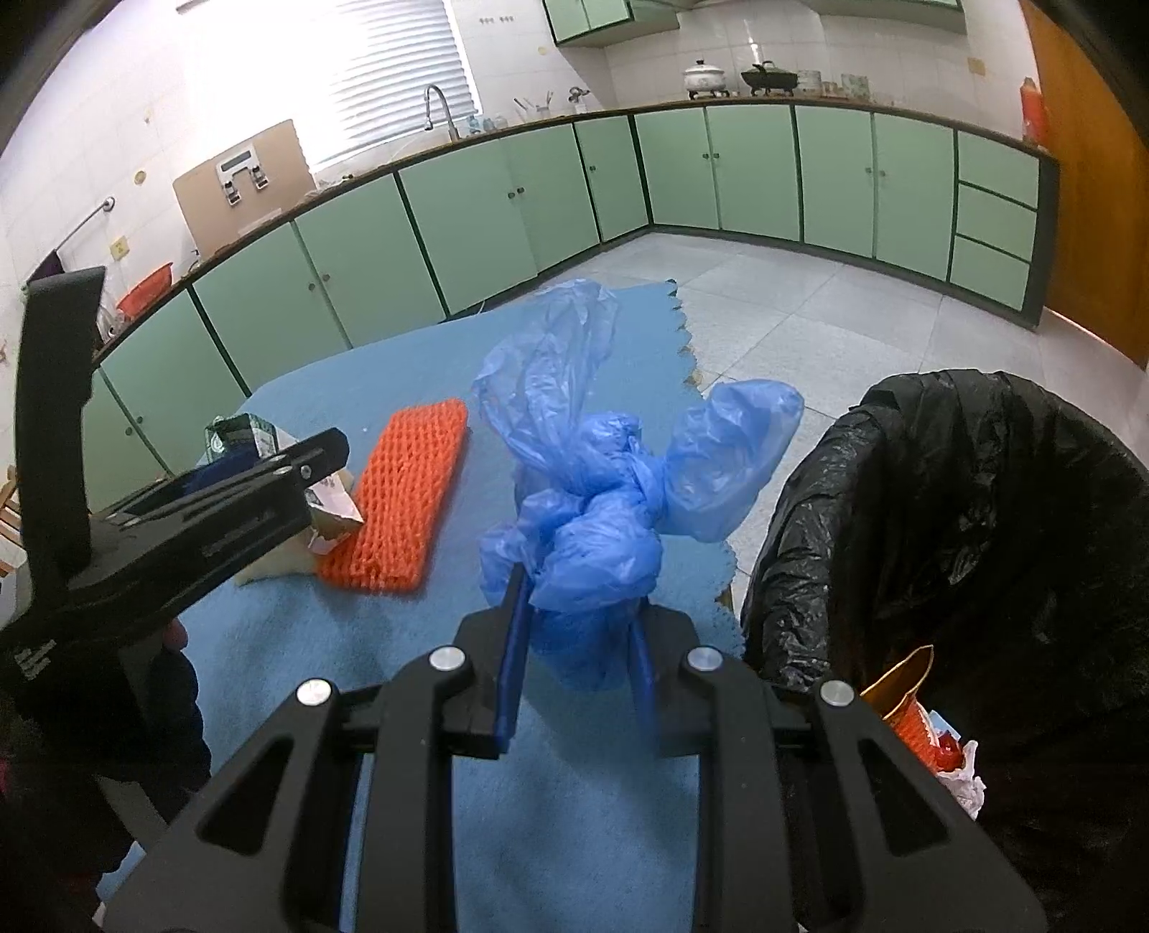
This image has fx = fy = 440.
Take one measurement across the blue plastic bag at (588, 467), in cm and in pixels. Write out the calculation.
Physical size ≈ 6.8 cm
Endpoints: (474, 382), (676, 533)
Apparent size = √((676 - 474)² + (533 - 382)²) = 252 px
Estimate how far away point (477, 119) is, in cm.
166.7
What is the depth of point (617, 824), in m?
0.108
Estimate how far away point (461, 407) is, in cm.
27.1
